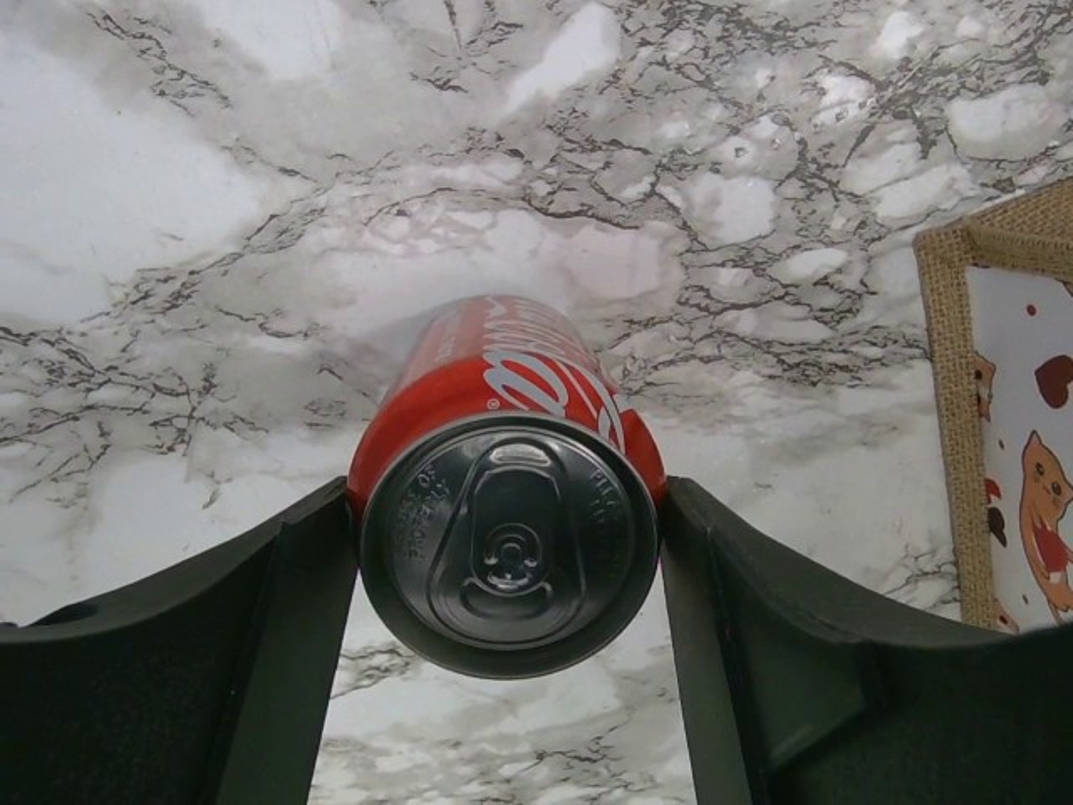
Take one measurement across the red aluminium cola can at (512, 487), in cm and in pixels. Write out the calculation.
Actual size ≈ 6.4 cm
Edges: (367, 593), (628, 404)
Size in pixels = √((628 - 367)² + (593 - 404)²) = 322 px
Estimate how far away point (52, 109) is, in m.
0.193
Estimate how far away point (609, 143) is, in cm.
20.7
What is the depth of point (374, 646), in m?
0.255
